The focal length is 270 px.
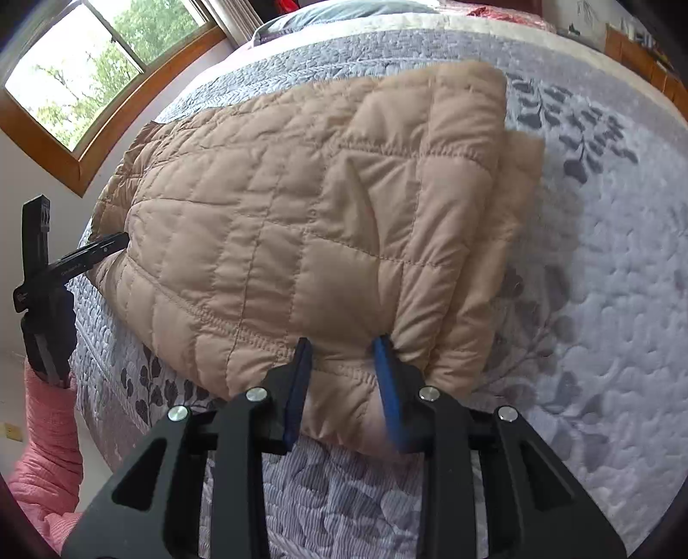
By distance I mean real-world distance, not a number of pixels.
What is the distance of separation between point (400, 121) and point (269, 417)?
14.1 centimetres

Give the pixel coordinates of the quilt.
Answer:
[602,301]

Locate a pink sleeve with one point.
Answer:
(47, 430)

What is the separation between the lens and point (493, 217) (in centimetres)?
10.2

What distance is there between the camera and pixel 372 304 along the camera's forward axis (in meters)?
0.11

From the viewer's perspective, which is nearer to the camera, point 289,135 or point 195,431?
point 195,431

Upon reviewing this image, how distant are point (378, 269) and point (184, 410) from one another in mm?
93

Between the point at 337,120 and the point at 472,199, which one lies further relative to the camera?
the point at 337,120

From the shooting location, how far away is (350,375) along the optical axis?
0.11 metres

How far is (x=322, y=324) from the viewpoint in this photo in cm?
11.7

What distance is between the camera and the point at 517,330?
112 mm

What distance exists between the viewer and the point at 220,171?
0.16 m

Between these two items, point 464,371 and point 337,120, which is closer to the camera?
point 464,371

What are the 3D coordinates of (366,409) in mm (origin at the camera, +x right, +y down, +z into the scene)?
(8, 54, 103)

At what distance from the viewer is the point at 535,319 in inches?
4.36

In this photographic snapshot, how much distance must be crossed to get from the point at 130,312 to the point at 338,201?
0.673ft

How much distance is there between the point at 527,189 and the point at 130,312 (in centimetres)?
30.1

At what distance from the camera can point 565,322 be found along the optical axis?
0.10 m

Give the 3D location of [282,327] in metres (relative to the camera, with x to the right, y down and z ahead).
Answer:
(-0.031, 0.022, 0.123)

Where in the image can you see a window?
(86, 64)
